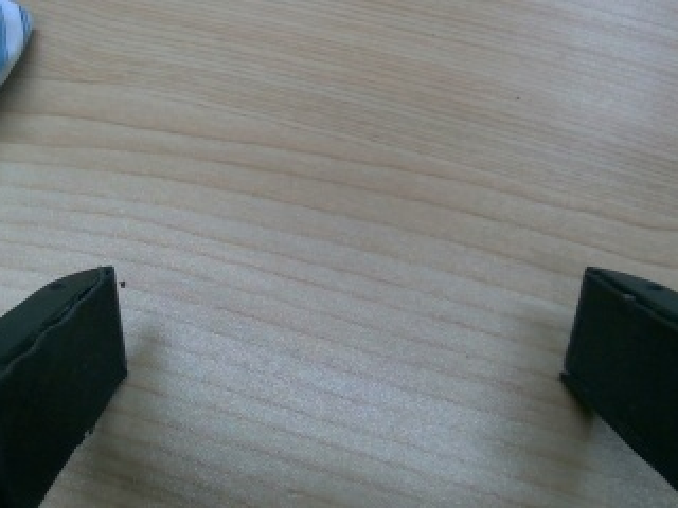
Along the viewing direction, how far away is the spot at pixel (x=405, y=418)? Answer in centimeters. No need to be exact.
9 cm
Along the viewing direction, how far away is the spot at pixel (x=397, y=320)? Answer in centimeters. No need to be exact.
10 cm
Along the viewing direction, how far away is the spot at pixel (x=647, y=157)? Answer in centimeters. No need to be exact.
13 cm
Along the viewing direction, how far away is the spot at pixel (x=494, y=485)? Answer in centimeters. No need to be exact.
9 cm
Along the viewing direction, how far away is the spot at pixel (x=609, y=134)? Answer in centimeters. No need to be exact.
13 cm
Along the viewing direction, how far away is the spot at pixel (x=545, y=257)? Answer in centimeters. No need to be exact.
11 cm
